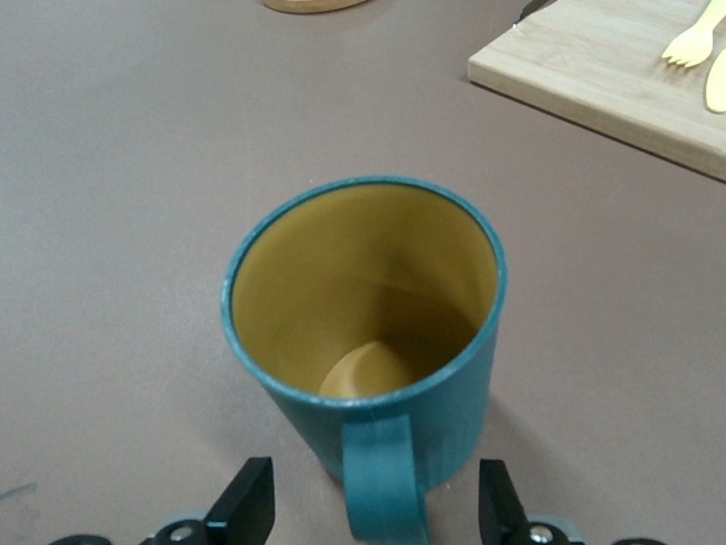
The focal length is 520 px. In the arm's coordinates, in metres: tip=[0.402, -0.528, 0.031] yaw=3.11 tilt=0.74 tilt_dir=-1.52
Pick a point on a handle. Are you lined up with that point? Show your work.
Handle: pixel (375, 501)
Going straight down, the gripper lands at: (374, 501)
Error right in the picture ≈ 0.006 m
Error up in the picture ≈ -0.012 m
Picture right, in the arm's axes = (cos(yaw), sin(yaw)) = (cos(3.11), sin(3.11)) = (-1.000, 0.032)
Picture up, in the arm's axes = (-sin(yaw), cos(yaw)) = (-0.032, -1.000)
Move = error right × picture right + error up × picture up = 0.006 × (-1.000, 0.032) + (-0.012) × (-0.032, -1.000) = (-0.006, 0.012) m
New position = tip + move = (0.402, -0.528) + (-0.006, 0.012) = (0.396, -0.516) m
Distance to move = √((-0.006)² + 0.012²) = 0.013 m
Lined up (within 0.02 m)? 0.013 < 0.02, so yes
